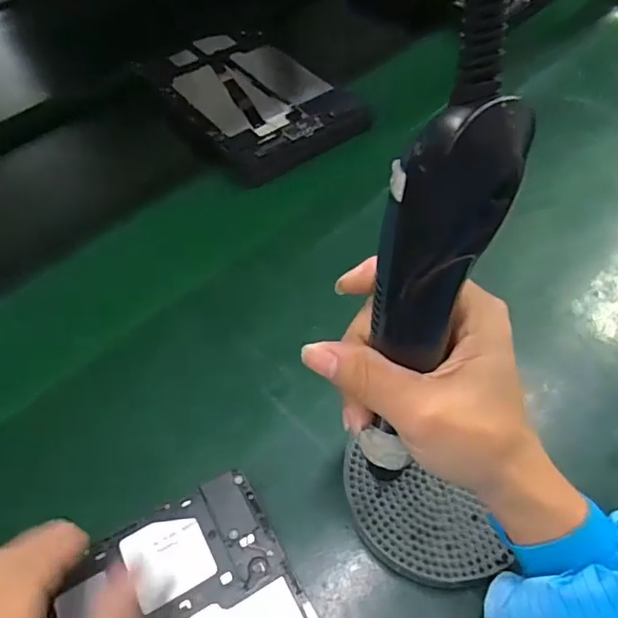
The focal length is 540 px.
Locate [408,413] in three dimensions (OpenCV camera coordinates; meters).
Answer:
(0.041, 0.043, 0.221)

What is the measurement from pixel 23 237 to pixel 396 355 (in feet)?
2.022

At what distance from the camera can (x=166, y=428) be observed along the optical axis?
0.361 m

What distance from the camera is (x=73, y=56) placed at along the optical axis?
0.977 m

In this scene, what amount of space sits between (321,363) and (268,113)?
372 millimetres

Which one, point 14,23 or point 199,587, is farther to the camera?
point 14,23

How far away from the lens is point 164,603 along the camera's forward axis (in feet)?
0.913

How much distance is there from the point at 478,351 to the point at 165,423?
222 millimetres

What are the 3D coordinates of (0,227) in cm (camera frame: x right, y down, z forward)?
(-38.1, -10.1, 67.0)

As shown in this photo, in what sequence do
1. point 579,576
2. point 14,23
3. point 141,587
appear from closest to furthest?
point 579,576 < point 141,587 < point 14,23

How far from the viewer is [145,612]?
27.5 cm

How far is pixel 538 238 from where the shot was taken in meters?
0.470

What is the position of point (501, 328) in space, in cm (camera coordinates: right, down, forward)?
(8.3, 0.9, 23.4)

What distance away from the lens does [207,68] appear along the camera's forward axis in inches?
23.33

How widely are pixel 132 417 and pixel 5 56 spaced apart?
1.008 metres

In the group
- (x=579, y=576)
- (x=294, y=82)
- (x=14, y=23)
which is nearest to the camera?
(x=579, y=576)

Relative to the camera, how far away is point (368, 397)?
0.225 metres

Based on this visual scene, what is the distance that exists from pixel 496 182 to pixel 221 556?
0.237m

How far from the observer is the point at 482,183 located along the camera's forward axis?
16.2cm

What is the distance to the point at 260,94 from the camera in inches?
21.87

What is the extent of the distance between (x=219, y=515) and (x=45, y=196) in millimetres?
534

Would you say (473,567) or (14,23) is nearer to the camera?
(473,567)

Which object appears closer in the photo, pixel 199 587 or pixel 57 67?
pixel 199 587
